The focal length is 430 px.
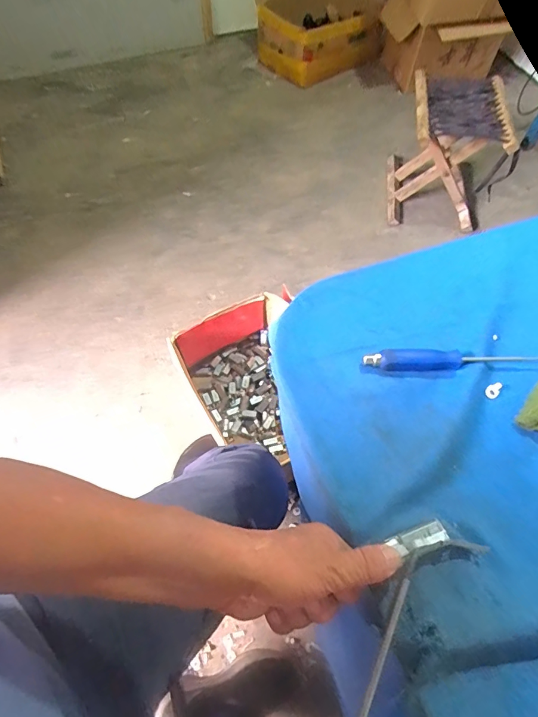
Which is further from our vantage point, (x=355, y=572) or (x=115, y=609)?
(x=115, y=609)

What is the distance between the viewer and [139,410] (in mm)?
1074

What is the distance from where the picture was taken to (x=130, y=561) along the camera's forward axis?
267 millimetres

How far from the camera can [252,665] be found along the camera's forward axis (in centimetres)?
77.2

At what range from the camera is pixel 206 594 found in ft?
0.901

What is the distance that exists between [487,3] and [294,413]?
184.0cm

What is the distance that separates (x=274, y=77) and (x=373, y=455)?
198.5 cm

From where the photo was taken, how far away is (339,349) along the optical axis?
41.7 centimetres

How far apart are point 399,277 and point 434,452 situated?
0.623ft

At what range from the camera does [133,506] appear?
0.942 feet

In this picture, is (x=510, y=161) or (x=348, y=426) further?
(x=510, y=161)

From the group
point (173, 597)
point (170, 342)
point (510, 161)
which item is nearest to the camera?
point (173, 597)

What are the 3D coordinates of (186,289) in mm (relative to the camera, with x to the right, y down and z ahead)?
(-243, -206, 1260)

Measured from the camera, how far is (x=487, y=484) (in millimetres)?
363

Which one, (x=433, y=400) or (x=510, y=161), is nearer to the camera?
(x=433, y=400)

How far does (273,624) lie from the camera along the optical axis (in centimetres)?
30.6

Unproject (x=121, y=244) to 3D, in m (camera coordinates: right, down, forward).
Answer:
(-0.460, -0.355, 1.330)

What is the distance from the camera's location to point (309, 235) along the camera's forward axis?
1.364 meters

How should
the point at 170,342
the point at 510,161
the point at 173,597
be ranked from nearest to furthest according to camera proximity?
the point at 173,597 < the point at 170,342 < the point at 510,161

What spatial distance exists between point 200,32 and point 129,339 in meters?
1.891

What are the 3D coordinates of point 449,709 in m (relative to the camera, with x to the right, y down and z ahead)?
(0.122, 0.237, 0.287)

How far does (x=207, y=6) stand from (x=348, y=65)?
718mm

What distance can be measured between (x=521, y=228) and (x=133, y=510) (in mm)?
518
